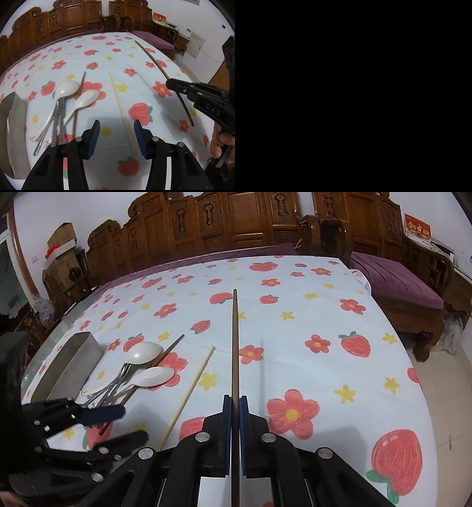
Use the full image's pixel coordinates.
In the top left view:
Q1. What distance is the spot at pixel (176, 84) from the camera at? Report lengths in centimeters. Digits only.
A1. 12

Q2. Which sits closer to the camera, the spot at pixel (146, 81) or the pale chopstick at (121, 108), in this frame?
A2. pale chopstick at (121, 108)

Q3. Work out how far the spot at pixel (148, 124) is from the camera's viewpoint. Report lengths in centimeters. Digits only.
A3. 16

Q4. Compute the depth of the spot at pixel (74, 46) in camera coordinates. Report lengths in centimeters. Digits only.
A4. 33

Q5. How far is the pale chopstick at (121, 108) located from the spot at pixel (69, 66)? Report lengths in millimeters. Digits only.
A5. 208

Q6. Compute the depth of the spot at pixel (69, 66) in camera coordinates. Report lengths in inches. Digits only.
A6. 9

